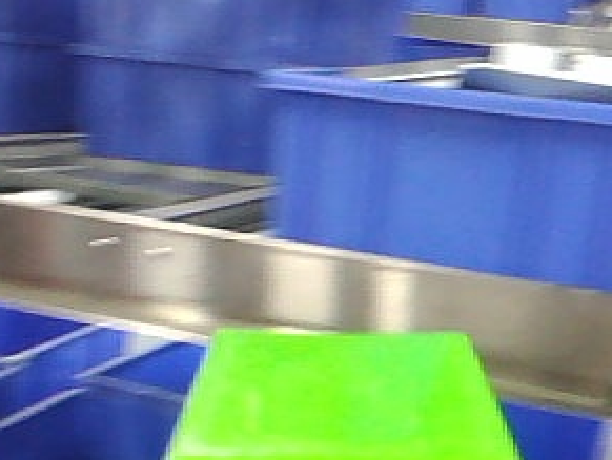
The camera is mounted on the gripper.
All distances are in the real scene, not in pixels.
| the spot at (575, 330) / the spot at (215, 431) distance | 79.0 centimeters. |
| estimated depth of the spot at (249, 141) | 146.0 centimeters. |
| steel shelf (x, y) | (198, 272) |
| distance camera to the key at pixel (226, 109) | No key in view. |
